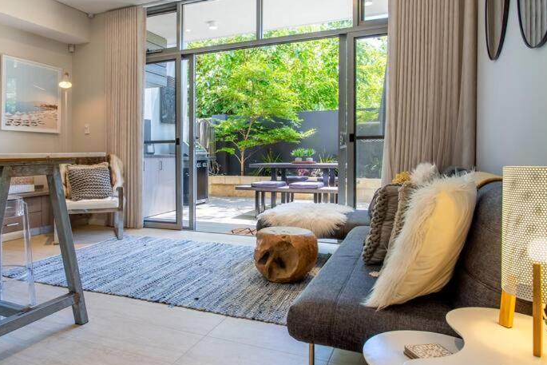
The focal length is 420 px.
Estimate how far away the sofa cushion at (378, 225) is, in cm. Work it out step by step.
Edge pixels: (388, 184), (369, 266)
Actual size ≈ 41.2 cm
Size in pixels = sqrt((388 - 369)^2 + (266 - 184)^2) = 84 px
Distance = focal length * actual size / size in pixels = 420 * 41.2 / 84 = 206.0 cm
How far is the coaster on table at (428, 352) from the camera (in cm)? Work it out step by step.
Edge pixels: (404, 354), (450, 350)
Actual size ≈ 12.3 cm
Size in pixels = sqrt((450 - 404)^2 + (354 - 350)^2) = 46 px
Distance = focal length * actual size / size in pixels = 420 * 12.3 / 46 = 112.3 cm
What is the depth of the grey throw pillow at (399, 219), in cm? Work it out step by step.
Edge pixels: (409, 182), (386, 248)
Actual size ≈ 31.4 cm
Size in pixels = sqrt((409 - 386)^2 + (248 - 182)^2) = 70 px
Distance = focal length * actual size / size in pixels = 420 * 31.4 / 70 = 188.4 cm
